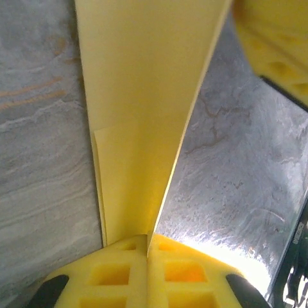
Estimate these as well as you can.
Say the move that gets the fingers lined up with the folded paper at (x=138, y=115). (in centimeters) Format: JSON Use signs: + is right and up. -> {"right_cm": -0.2, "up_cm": 4.7}
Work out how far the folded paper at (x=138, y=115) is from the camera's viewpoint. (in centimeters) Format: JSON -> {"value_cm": 8.5}
